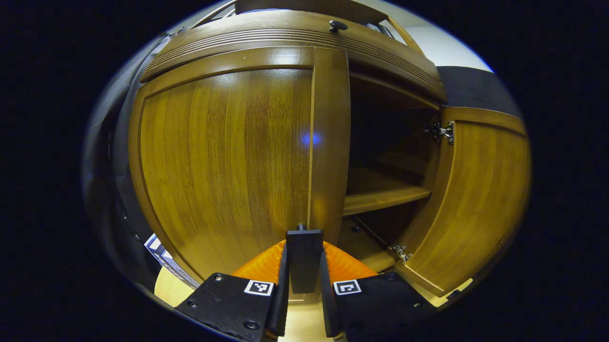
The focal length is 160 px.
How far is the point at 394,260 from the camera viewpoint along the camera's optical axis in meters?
0.328

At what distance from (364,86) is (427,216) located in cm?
33.2

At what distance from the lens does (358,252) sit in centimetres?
38.7

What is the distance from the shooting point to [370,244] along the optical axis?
41.8 centimetres

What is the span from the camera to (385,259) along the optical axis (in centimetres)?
34.1

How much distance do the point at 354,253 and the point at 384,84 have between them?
0.481 metres

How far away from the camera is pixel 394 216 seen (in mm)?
373

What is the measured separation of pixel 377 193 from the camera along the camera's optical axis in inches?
9.97

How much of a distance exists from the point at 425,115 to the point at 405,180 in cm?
18.9

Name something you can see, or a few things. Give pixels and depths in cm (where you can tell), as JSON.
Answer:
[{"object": "shoe cabinet", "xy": [295, 33]}, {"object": "shelf", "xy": [380, 192], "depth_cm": 25.4}]

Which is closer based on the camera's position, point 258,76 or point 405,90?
point 258,76

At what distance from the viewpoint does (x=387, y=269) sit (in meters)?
0.316

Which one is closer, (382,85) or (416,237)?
(382,85)

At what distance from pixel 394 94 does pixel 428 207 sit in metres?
0.278

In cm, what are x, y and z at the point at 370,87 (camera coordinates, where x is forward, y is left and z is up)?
(18.2, -10.1, 14.6)

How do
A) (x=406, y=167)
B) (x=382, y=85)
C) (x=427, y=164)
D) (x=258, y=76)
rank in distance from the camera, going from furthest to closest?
(x=406, y=167)
(x=427, y=164)
(x=382, y=85)
(x=258, y=76)

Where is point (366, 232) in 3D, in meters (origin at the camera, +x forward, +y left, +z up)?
(0.488, -0.231, -0.252)

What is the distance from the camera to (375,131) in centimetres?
42.8
